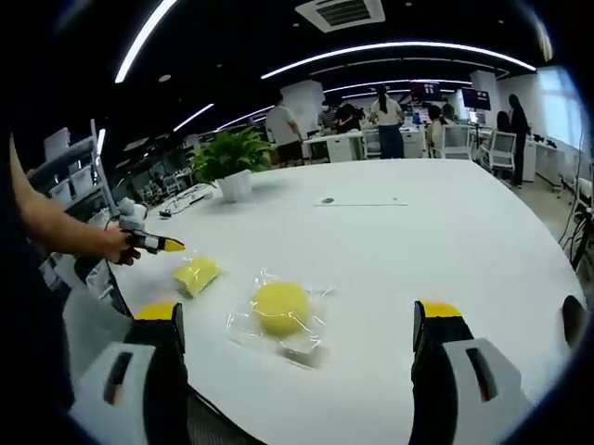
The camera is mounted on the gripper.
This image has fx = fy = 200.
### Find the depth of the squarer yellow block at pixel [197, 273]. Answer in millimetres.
The depth is 345 mm.

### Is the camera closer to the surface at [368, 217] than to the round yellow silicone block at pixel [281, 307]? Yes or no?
no

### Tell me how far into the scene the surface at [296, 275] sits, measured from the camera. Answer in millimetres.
Roughly 340 mm from the viewpoint.

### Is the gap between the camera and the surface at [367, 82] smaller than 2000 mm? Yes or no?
no

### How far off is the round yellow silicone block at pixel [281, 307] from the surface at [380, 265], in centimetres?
Around 18.3 cm.

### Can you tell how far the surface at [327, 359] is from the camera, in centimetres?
I'd estimate 18.7 cm.

